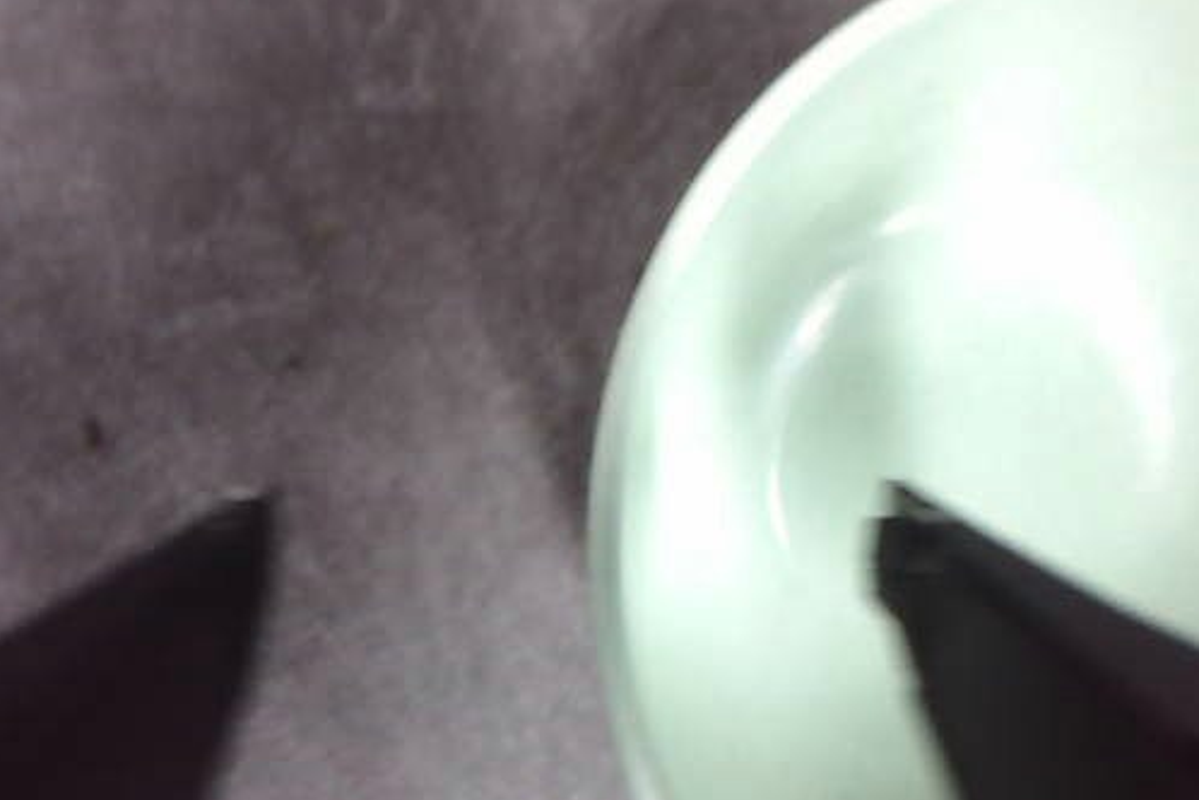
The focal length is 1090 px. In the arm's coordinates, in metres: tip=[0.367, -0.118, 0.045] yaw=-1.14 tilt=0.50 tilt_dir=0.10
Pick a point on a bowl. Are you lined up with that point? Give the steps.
Bowl: pixel (1038, 275)
Going straight down, the gripper lands at: (575, 521)
Offset right in the picture ≈ 0.081 m
Offset up in the picture ≈ 0.035 m
Picture right, in the arm's axes = (cos(yaw), sin(yaw)) = (cos(-1.14), sin(-1.14)) = (0.418, -0.909)
Picture up, in the arm's axes = (-sin(yaw), cos(yaw)) = (0.909, 0.418)
Move = offset right × picture right + offset up × picture up = 0.081 × (0.418, -0.909) + 0.035 × (0.909, 0.418) = (0.066, -0.059) m
New position = tip + move = (0.367, -0.118) + (0.066, -0.059) = (0.433, -0.177) m
Length of the move = √(0.066² + (-0.059)²) = 0.089 m
Lined up (within 0.02 m)? 0.089 ≥ 0.02, so no
